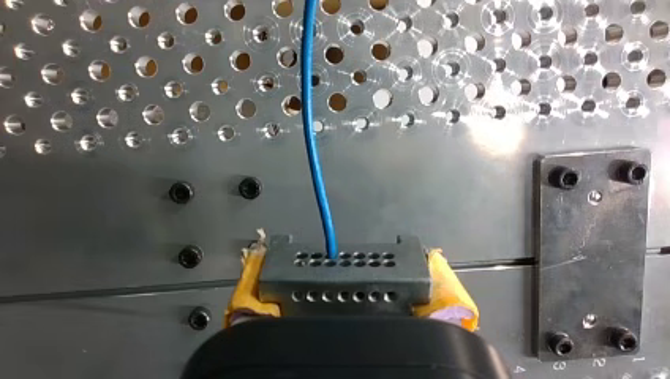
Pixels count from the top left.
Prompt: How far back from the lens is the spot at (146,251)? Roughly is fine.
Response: 22 cm

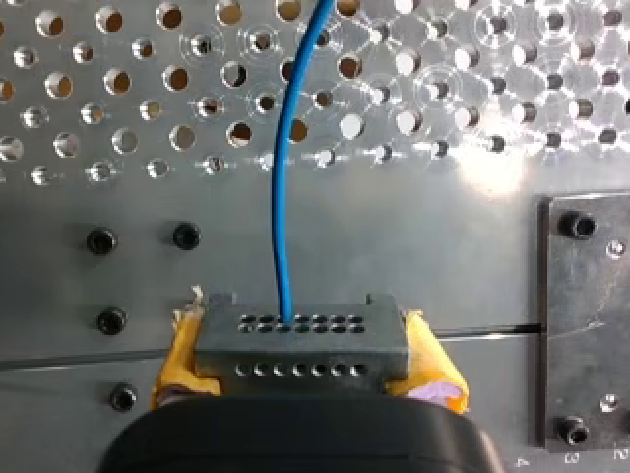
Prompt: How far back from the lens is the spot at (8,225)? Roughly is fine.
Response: 21 cm

